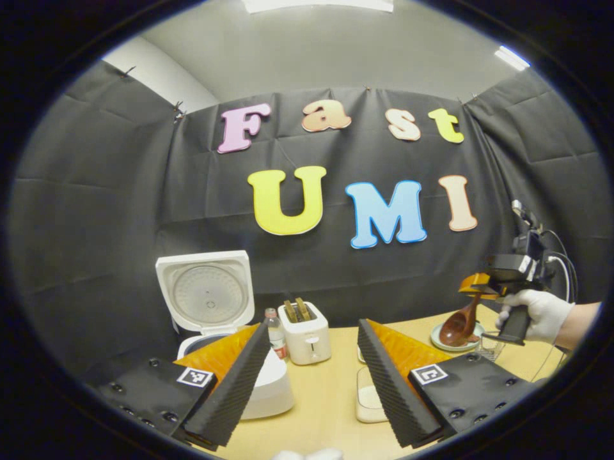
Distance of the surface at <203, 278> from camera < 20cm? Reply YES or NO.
NO
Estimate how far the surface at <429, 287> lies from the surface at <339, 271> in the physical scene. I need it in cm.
46.3cm
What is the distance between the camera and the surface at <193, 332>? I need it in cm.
85.5cm
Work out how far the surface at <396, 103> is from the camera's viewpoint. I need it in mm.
887mm
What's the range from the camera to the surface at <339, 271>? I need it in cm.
87.5cm
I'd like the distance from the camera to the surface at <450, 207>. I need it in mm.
827mm
